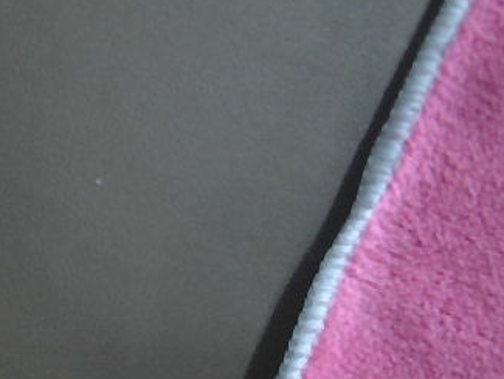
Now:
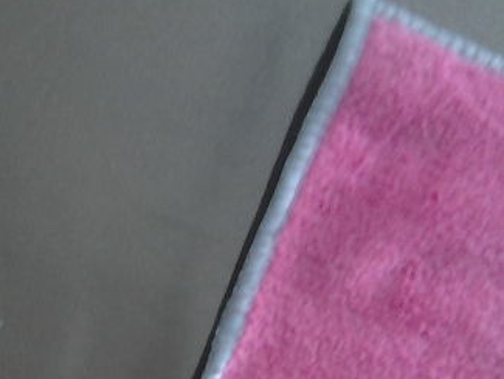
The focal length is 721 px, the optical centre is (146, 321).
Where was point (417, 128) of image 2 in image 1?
out of view
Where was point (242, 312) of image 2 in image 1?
[402, 139]
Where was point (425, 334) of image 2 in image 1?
out of view
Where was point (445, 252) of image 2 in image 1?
out of view
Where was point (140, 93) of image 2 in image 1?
out of view
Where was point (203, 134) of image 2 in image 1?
out of view
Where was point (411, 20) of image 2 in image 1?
out of view
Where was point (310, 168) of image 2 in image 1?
out of view
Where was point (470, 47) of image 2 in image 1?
out of view
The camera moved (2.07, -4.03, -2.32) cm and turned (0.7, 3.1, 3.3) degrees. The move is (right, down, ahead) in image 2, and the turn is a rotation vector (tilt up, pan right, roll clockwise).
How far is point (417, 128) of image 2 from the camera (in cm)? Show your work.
Match in image 1: out of view, so can't triangulate
Estimated depth: about 19.7 cm
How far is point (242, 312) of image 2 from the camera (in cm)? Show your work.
Match in image 1: (402, 139)
Lens distortion: small
Corrected for the turn = (402, 139) rotated by (-0.7, -3.1, -3.3) degrees = (348, 138)
Parallax in y = 138 - 312 = -174 px
Pixels from centre = 138 - 321 = -183 px
Depth = (focal length * move down - pixels from centre * move ahead) / parallax = (721 * (-4.03) - (-183) * (-2.32)) / (-174) = (-2905.63 - 424.56) / (-174) = -3330.19 / (-174) = 19.1 cm
